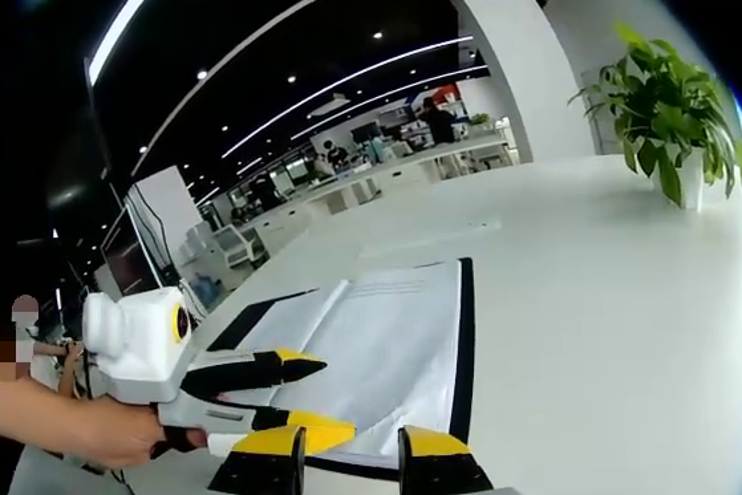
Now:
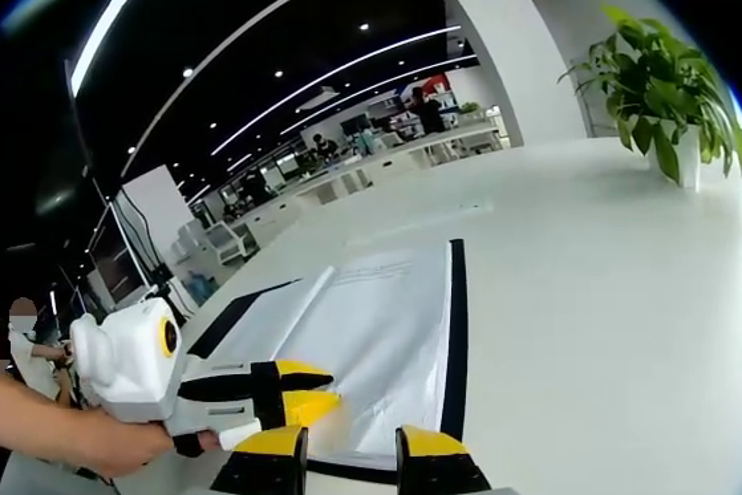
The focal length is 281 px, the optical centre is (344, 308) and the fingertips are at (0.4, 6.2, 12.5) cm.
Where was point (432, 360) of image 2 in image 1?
[442, 371]
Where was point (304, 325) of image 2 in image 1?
[321, 335]
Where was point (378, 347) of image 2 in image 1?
[391, 357]
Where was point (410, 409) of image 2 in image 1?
[422, 416]
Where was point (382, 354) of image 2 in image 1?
[394, 365]
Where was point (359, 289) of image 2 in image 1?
[372, 303]
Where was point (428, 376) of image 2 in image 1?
[440, 387]
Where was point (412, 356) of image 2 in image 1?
[423, 367]
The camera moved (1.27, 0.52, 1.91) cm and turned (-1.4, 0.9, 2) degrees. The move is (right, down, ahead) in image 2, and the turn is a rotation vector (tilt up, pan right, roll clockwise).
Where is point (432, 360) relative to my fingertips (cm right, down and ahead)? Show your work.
Match in image 1: (442, 371)
Lens distortion: small
With the camera's turn undone = (442, 371) rotated by (1.4, -0.9, -2) degrees = (439, 360)
Shift in x = 439 - 432 = 7 px, too small to triangulate
Estimated depth: about 19.9 cm
Right of the camera: about 6.5 cm
Down from the camera: about 3.8 cm
From the fingertips = (right, down, depth) - fingertips = (6.5, 3.8, 19.9) - (0.4, 6.2, 12.5) = (6.1, -2.4, 7.4) cm
Between the fingers? no
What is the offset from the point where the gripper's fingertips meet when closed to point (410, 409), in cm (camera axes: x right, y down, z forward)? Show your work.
Match in image 1: (422, 416)
Lens distortion: too large to triangulate
Estimated depth: about 17.3 cm
Right of the camera: about 4.4 cm
Down from the camera: about 6.6 cm
From the fingertips = (right, down, depth) - fingertips = (4.4, 6.6, 17.3) - (0.4, 6.2, 12.5) = (4.0, 0.4, 4.8) cm
Between the fingers? no
